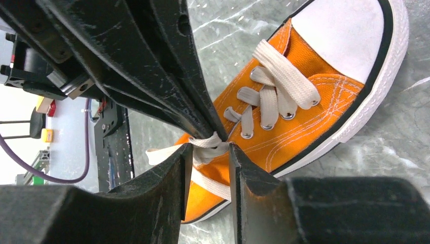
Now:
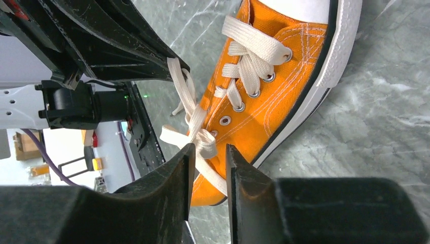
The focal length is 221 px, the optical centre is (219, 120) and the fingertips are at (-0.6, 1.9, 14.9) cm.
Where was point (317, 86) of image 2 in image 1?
[332, 138]
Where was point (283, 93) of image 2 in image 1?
[297, 135]
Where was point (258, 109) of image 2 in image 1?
[266, 142]
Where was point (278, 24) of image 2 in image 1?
[314, 66]
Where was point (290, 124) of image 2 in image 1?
[292, 166]
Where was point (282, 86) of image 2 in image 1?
[298, 128]
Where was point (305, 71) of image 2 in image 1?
[327, 122]
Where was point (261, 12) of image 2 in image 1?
[301, 49]
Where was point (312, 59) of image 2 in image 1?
[338, 112]
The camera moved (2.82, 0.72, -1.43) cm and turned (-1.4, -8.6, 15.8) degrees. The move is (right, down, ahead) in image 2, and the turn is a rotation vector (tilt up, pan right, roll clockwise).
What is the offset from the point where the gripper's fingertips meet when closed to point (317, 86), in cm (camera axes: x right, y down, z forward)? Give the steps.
Match in image 1: (332, 138)
Lens distortion: small
Corrected for the turn = (332, 138) rotated by (1.4, 8.6, -15.8) degrees = (377, 95)
Parallax in x = 377 - 317 = 60 px
Pixels from centre = 377 - 219 = 158 px
Depth = (focal length · move right - pixels from centre · move ahead) / parallax = (221 · 2.82 - 158 · (-1.43)) / 60 = (623.22 - (-225.94)) / 60 = 849.16 / 60 = 14.2 cm
Right of the camera = (x - centre x) · depth / focal length = (317 - 219) · 14.2 / 221 = 6.3 cm
Down from the camera = (y - centre y) · depth / focal length = (86 - 120) · 14.2 / 221 = -2.2 cm
From the fingertips = (right, down, depth) - fingertips = (6.3, -2.2, 14.2) - (-0.6, 1.9, 14.9) = (6.9, -4.1, -0.7) cm
If I closed now, would that point be between the fingertips? no
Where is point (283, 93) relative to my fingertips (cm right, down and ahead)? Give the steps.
Match in image 1: (297, 135)
Lens distortion: small
Corrected for the turn = (297, 135) rotated by (1.4, 8.6, -15.8) degrees = (337, 102)
Parallax in x = 337 - 283 = 54 px
Pixels from centre = 337 - 219 = 118 px
Depth = (focal length · move right - pixels from centre · move ahead) / parallax = (221 · 2.82 - 118 · (-1.43)) / 54 = (623.22 - (-168.74)) / 54 = 791.96 / 54 = 14.7 cm
Right of the camera = (x - centre x) · depth / focal length = (283 - 219) · 14.7 / 221 = 4.3 cm
Down from the camera = (y - centre y) · depth / focal length = (93 - 120) · 14.7 / 221 = -1.8 cm
From the fingertips = (right, down, depth) - fingertips = (4.3, -1.8, 14.7) - (-0.6, 1.9, 14.9) = (4.9, -3.7, -0.2) cm
If I closed now, would that point be between the fingertips? no
